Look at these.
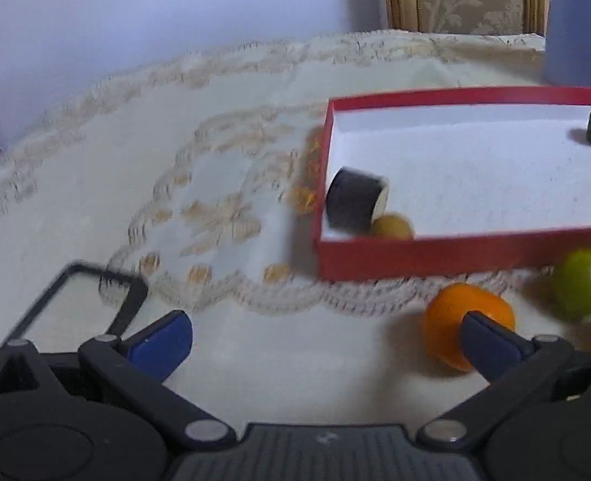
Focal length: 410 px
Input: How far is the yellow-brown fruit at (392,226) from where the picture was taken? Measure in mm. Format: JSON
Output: {"estimate_mm": 224}
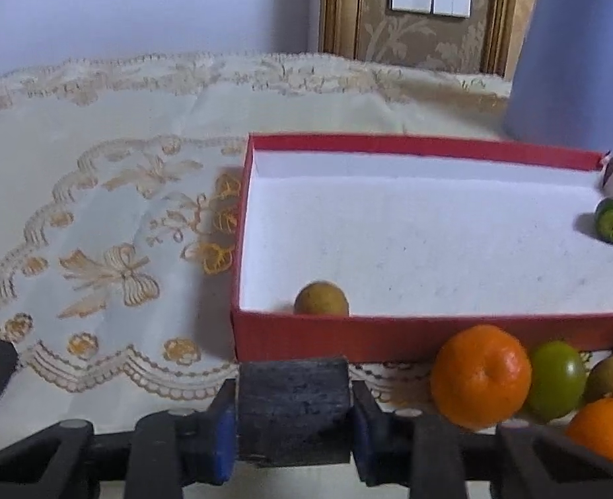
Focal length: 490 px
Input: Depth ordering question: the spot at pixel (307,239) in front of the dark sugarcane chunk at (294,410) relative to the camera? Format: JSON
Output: {"estimate": false}
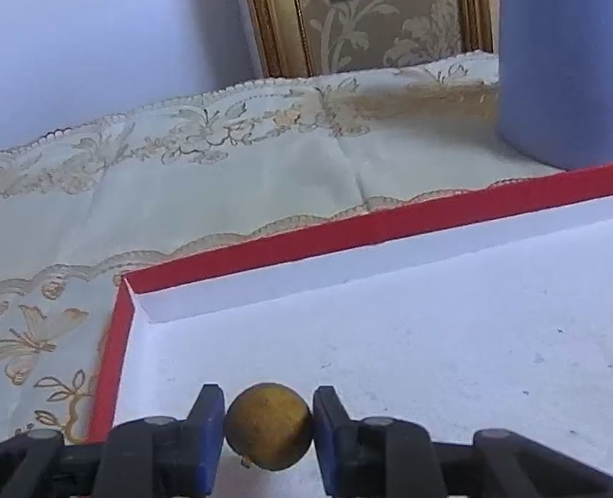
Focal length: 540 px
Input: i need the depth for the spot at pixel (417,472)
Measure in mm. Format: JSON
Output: {"estimate_mm": 84}
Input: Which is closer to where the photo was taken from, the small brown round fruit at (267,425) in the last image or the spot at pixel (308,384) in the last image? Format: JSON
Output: {"estimate": "small brown round fruit at (267,425) in the last image"}
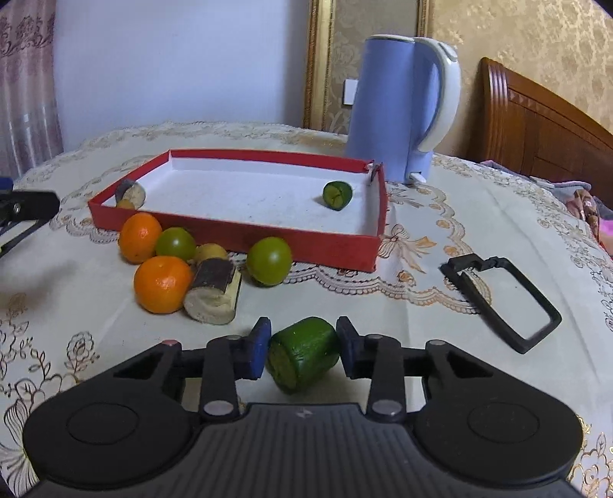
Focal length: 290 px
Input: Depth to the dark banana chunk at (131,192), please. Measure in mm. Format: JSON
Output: {"estimate_mm": 286}
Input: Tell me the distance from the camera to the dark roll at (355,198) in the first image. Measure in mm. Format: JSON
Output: {"estimate_mm": 240}
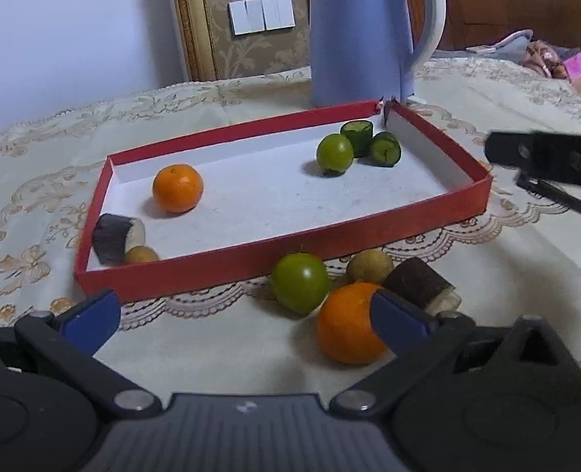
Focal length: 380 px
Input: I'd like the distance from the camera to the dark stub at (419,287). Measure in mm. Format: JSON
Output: {"estimate_mm": 195}
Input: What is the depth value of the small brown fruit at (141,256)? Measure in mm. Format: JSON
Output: {"estimate_mm": 239}
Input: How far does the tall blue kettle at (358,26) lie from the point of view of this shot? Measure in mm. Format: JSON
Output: {"estimate_mm": 406}
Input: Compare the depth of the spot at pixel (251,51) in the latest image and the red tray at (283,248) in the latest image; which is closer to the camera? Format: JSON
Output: {"estimate": "red tray at (283,248) in the latest image"}
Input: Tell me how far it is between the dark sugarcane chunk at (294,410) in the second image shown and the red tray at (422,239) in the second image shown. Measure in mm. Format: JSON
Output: {"estimate_mm": 204}
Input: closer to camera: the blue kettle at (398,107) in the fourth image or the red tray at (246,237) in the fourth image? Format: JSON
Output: {"estimate": "red tray"}
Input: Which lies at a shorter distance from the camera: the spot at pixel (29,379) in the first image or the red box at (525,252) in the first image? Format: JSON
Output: {"estimate": "spot at pixel (29,379) in the first image"}
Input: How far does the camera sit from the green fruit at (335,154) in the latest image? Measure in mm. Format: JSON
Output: {"estimate_mm": 335}
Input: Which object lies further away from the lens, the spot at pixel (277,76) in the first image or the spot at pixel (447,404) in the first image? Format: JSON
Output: {"estimate": "spot at pixel (277,76) in the first image"}
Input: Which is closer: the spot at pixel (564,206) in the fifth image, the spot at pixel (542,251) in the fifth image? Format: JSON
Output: {"estimate": "spot at pixel (542,251) in the fifth image"}
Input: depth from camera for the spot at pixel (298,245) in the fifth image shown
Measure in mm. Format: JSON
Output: {"estimate_mm": 241}
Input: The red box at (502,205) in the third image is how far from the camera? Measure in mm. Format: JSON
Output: {"estimate_mm": 272}
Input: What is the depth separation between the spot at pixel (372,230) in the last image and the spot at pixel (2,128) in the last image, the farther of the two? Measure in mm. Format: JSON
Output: {"estimate_mm": 536}
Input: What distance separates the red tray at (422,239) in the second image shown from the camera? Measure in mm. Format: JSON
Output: {"estimate_mm": 311}
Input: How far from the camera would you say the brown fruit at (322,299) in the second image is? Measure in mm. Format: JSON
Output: {"estimate_mm": 227}
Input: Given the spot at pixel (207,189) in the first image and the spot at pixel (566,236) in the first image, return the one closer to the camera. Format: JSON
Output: {"estimate": "spot at pixel (566,236) in the first image"}
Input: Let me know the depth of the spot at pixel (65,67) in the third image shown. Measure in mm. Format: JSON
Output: {"estimate_mm": 791}
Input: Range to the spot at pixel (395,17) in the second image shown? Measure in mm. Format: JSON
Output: {"estimate_mm": 874}
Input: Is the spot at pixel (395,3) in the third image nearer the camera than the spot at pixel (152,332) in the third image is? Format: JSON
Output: {"estimate": false}
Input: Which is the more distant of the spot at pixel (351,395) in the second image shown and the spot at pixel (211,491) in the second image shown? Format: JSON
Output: {"estimate": "spot at pixel (211,491) in the second image shown"}
